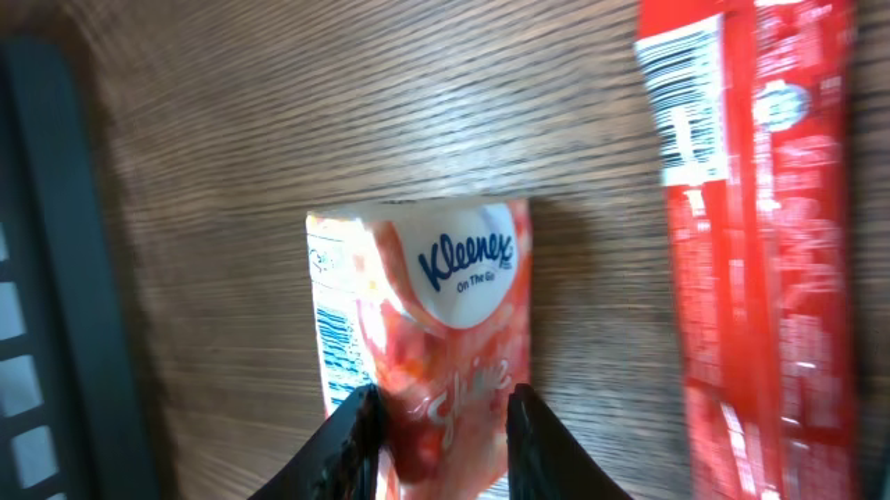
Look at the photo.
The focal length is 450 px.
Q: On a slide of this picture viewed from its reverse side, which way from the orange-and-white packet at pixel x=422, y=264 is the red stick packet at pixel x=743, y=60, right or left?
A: Left.
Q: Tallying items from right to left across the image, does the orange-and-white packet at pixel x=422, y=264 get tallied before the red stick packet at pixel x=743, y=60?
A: No.
